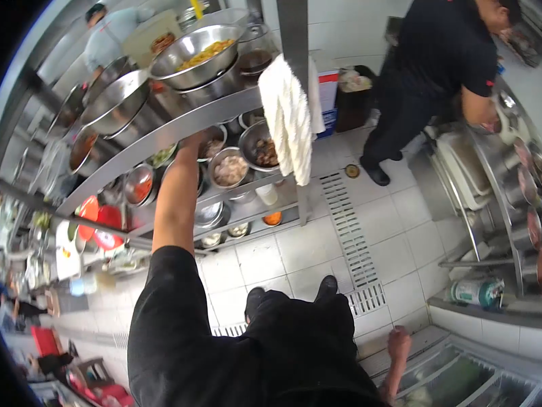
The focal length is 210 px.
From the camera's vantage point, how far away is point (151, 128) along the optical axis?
0.32 metres

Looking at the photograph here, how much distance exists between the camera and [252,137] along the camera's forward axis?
1.946 ft

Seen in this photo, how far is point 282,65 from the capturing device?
24.6cm

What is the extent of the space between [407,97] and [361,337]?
4.859ft

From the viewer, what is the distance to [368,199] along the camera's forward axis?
4.583ft

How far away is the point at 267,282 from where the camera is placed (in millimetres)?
1380

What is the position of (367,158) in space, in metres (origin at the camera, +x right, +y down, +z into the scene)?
(0.676, -0.324, 1.353)

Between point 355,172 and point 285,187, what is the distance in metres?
0.80

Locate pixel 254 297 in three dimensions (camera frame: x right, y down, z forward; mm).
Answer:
(-126, 631, 1316)

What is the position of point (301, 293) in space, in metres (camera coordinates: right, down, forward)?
(0.195, 0.611, 1.324)

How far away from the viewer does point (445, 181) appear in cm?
96.2

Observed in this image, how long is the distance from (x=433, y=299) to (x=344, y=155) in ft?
4.30

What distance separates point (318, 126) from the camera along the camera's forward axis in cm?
41.5

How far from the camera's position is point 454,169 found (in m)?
0.81

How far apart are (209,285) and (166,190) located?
126.0 centimetres

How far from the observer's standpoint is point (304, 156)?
1.444 ft

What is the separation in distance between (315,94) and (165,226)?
1.121 ft
